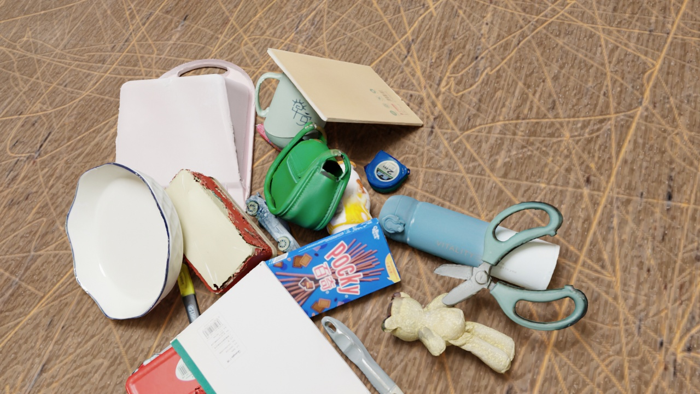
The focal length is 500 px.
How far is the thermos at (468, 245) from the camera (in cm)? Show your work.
Edges: (379, 211), (554, 270)
True size across the view ≈ 23.3 cm
Size in pixels = √((554 − 379)² + (270 − 211)²) = 185 px
Distance from the camera = focal length × true size / size in pixels = 500 × 23.3 / 185 = 63.0 cm
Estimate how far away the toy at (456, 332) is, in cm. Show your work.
Edges: (391, 300), (511, 360)
True size across the view ≈ 16.0 cm
Size in pixels = √((511 − 391)² + (360 − 300)²) = 134 px
Distance from the camera = focal length × true size / size in pixels = 500 × 16.0 / 134 = 59.7 cm
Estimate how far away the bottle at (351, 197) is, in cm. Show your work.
Edges: (354, 164), (328, 233)
True size across the view ≈ 10.1 cm
Size in pixels = √((354 − 328)² + (233 − 164)²) = 74 px
Distance from the camera = focal length × true size / size in pixels = 500 × 10.1 / 74 = 68.2 cm
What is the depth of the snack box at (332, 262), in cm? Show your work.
Edges: (282, 285), (387, 243)
True size across the view ≈ 14.3 cm
Size in pixels = √((387 − 282)² + (285 − 243)²) = 113 px
Distance from the camera = focal length × true size / size in pixels = 500 × 14.3 / 113 = 63.3 cm
